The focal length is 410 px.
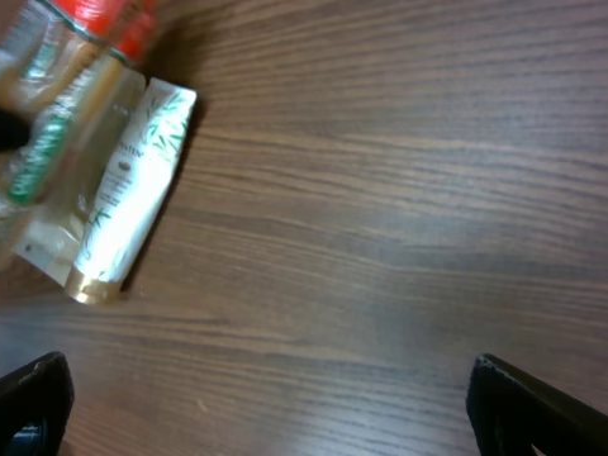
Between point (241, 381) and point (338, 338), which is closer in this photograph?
point (338, 338)

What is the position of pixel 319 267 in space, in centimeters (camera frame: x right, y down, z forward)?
(1.2, 3.1, 32.6)

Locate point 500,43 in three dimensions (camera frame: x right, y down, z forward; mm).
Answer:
(129, -122, 281)

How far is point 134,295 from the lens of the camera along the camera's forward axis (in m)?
0.39

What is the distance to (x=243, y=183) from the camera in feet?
1.14

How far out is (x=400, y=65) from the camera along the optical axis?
0.30m

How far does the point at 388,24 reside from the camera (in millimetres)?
305

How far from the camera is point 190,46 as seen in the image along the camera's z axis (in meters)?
0.36

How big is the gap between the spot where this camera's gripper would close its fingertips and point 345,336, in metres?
0.23

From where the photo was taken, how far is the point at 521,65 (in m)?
0.28

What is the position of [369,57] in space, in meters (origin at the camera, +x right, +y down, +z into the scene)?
(0.048, -0.127, 0.310)

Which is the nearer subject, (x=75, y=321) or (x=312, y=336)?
(x=312, y=336)

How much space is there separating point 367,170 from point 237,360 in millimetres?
194

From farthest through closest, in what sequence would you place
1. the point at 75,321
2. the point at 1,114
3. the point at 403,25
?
1. the point at 75,321
2. the point at 403,25
3. the point at 1,114

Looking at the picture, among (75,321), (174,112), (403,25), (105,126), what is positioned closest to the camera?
(403,25)

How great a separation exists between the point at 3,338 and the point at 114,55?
1.270 ft

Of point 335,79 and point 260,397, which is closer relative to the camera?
point 335,79

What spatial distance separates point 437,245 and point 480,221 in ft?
0.10

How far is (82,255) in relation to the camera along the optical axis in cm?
35.8

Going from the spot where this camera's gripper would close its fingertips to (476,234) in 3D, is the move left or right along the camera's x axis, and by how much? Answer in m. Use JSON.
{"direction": "right", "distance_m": 0.124}

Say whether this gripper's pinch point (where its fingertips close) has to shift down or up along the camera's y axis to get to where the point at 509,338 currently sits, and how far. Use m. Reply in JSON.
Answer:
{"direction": "down", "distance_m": 0.038}

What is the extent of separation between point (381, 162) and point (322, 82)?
0.08 m

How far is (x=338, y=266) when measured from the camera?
0.32m

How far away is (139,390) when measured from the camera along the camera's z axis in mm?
391

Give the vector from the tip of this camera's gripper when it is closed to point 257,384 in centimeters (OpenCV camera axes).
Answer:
(-3.1, 9.8, 25.2)

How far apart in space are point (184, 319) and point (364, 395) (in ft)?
0.56

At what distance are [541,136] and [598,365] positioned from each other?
0.477 ft
